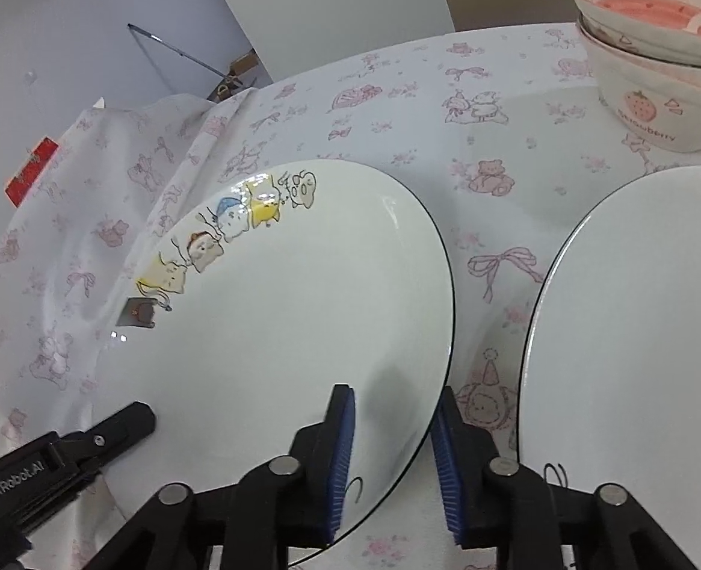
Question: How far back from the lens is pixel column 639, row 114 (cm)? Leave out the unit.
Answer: 13.4

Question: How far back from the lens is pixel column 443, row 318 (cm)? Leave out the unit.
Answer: 12.3

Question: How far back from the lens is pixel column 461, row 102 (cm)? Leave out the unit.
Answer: 23.0

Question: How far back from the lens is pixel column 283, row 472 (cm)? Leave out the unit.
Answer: 7.4

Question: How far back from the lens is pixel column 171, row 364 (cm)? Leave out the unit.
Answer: 19.4

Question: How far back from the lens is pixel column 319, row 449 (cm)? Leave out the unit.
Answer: 8.6

